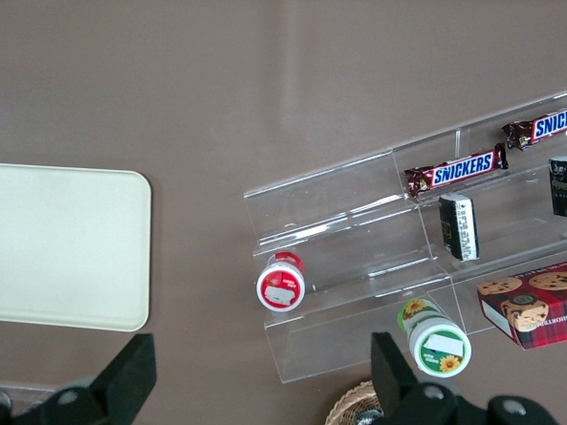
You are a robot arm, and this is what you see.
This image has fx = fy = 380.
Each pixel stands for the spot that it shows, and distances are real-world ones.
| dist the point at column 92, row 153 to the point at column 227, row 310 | 32.8 centimetres |
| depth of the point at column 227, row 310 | 61.3 centimetres |
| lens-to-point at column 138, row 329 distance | 62.6 centimetres |
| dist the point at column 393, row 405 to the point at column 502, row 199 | 53.0 centimetres |
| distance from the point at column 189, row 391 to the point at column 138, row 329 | 13.4 centimetres |
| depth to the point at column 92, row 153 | 60.4 centimetres |
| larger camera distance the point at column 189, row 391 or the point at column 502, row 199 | the point at column 189, row 391 |
